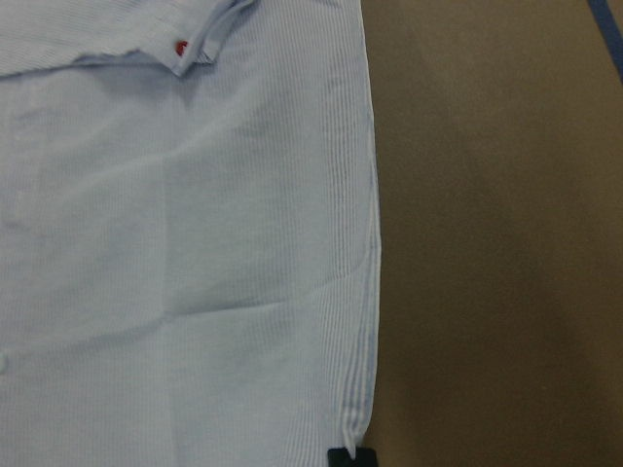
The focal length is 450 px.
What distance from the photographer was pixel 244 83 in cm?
31.1

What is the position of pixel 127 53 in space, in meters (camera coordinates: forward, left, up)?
(0.322, 0.133, 0.128)

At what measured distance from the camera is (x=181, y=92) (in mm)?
322

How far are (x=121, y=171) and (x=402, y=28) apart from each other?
213 mm

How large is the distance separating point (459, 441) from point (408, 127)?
0.570 feet

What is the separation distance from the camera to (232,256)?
0.270 m

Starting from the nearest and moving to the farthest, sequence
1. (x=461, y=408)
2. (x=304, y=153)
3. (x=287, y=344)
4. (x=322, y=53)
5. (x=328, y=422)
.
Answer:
(x=328, y=422) → (x=461, y=408) → (x=287, y=344) → (x=304, y=153) → (x=322, y=53)

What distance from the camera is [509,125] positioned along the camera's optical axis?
25.9 centimetres

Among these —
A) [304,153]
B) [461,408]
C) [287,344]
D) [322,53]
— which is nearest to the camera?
[461,408]

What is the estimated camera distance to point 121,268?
284 millimetres

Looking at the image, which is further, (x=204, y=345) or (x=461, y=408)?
(x=204, y=345)

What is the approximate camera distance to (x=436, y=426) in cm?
21.7

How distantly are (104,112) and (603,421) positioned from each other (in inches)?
14.16

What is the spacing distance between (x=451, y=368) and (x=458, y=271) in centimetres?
5.0

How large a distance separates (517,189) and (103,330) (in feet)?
0.834

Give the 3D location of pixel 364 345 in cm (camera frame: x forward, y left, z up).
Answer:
(19.6, -2.3, -5.0)

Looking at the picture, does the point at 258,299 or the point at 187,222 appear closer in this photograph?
the point at 258,299

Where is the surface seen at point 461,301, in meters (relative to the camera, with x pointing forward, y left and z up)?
(0.234, -0.077, -0.036)

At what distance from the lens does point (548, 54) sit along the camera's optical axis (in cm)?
26.8

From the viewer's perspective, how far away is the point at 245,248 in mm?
270

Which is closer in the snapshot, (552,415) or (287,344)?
(552,415)

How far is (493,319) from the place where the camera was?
0.227 m

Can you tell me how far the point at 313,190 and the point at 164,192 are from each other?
0.332 ft
